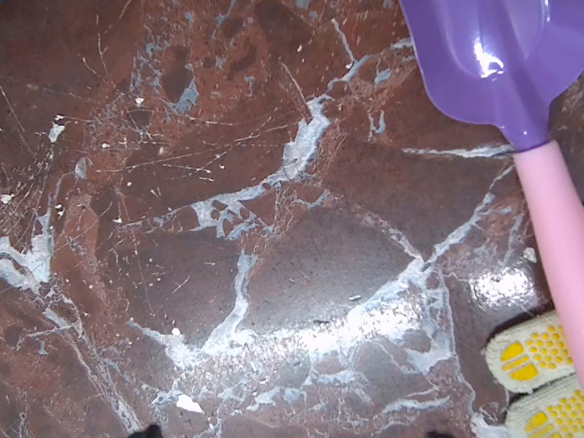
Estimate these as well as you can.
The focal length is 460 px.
What's the depth of the surface at x=60, y=401 in this frame? Roughly is fine. Maybe 289 mm.
Determine whether the surface at x=450, y=81 or the surface at x=336, y=190 is closer to the camera. The surface at x=450, y=81.
How far back from the lens is the surface at x=190, y=220? Roughly is fine. 240 mm.
